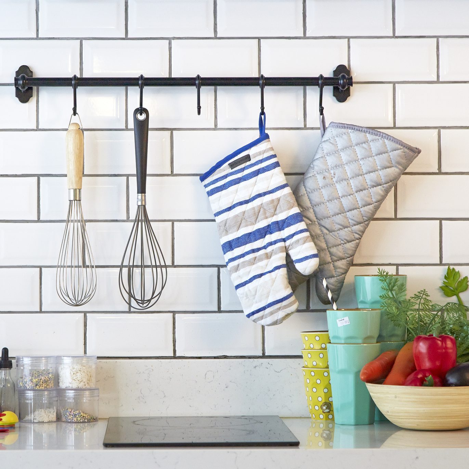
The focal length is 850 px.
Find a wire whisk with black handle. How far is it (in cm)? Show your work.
Position in the image: (141, 237)
Edges: (141, 107), (143, 308)
Size in pixels = √((143 - 141)² + (308 - 107)²) = 201 px
Real size ≈ 33.4 cm
Depth = focal length × real size / size in pixels = 850 × 33.4 / 201 = 141.2 cm
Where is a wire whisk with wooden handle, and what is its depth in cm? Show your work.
Position in the image: (75, 232)
Edges: (73, 122), (76, 305)
Size in pixels = √((76 - 73)² + (305 - 122)²) = 183 px
Real size ≈ 30.4 cm
Depth = focal length × real size / size in pixels = 850 × 30.4 / 183 = 141.2 cm
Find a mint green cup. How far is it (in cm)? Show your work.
Position in the image: (351, 382)
Edges: (349, 343), (353, 424)
Size in pixels = √((353 - 349)² + (424 - 343)²) = 81 px
Real size ≈ 12.3 cm
Depth = focal length × real size / size in pixels = 850 × 12.3 / 81 = 129.1 cm
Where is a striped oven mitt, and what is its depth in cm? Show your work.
Position in the image: (258, 230)
Edges: (260, 115), (277, 323)
Size in pixels = √((277 - 260)² + (323 - 115)²) = 209 px
Real size ≈ 33.3 cm
Depth = focal length × real size / size in pixels = 850 × 33.3 / 209 = 135.4 cm
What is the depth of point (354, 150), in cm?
135.5
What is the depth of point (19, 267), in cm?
141.2
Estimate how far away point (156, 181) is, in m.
1.42
